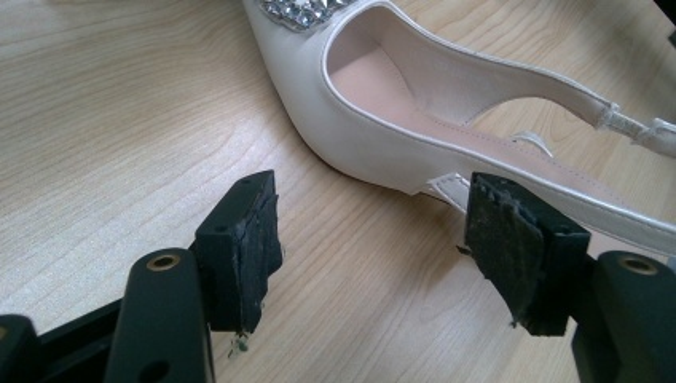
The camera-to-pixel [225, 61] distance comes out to 17.5 cm.
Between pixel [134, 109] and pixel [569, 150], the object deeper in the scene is pixel [569, 150].
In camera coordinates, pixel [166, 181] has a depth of 14.8 cm.
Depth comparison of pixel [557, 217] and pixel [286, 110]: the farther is pixel [286, 110].
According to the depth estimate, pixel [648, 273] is 6.4 cm from the camera.
